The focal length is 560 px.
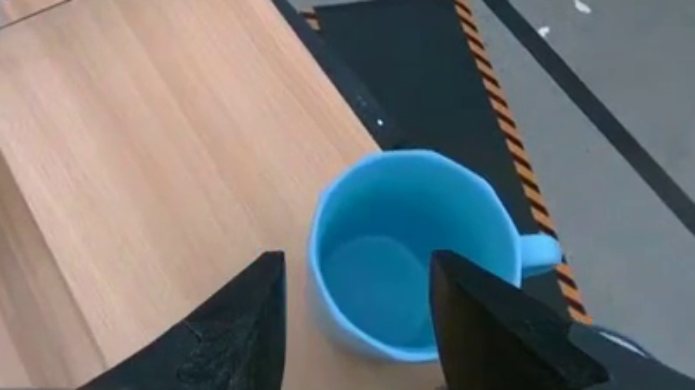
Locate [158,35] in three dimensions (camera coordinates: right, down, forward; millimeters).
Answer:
(-124, -105, 358)

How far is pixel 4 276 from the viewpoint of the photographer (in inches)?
16.88

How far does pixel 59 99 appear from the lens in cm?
33.3

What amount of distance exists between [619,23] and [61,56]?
1799 mm

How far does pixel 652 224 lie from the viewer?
151.7 cm

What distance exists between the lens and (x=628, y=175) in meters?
1.560

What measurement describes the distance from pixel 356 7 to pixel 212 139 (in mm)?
1394

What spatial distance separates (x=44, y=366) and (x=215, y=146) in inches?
8.97

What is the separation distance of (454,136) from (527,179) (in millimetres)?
220

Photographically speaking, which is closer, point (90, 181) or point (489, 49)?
point (90, 181)

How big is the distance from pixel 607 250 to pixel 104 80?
4.599 feet

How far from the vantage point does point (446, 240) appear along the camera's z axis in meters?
0.270

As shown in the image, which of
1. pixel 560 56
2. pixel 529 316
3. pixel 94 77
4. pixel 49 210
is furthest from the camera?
pixel 560 56

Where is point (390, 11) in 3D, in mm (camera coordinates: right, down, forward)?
(125, -539, 1642)

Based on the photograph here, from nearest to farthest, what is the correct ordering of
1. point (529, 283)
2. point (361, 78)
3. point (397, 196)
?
point (397, 196)
point (529, 283)
point (361, 78)

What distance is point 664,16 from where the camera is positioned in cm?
179.9

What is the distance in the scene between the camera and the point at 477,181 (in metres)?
0.242

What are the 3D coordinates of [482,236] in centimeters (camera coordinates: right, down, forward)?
(5.8, 1.8, 24.9)

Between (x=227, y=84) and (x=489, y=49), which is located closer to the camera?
(x=227, y=84)

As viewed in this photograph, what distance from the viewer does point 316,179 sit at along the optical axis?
1.116 ft

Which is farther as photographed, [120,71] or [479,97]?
[479,97]

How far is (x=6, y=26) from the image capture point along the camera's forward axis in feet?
1.122

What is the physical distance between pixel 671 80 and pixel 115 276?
5.957ft
